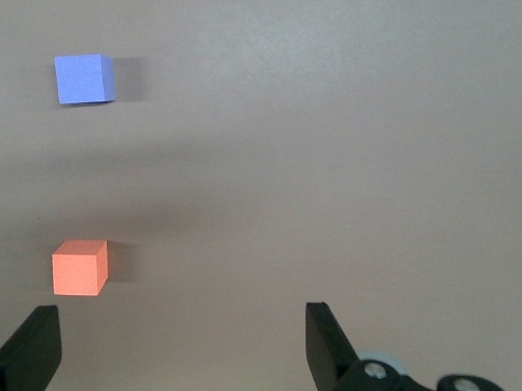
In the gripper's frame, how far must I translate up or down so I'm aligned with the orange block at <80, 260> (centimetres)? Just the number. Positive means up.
-12.6
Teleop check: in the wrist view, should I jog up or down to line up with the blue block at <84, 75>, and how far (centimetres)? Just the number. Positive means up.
12.2
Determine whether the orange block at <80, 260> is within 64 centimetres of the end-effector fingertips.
yes
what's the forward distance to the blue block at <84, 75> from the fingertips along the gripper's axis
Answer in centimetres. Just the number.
38.3
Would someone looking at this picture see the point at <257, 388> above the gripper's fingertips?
no
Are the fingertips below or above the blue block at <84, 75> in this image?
below
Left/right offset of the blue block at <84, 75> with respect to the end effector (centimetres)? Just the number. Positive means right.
-14.6
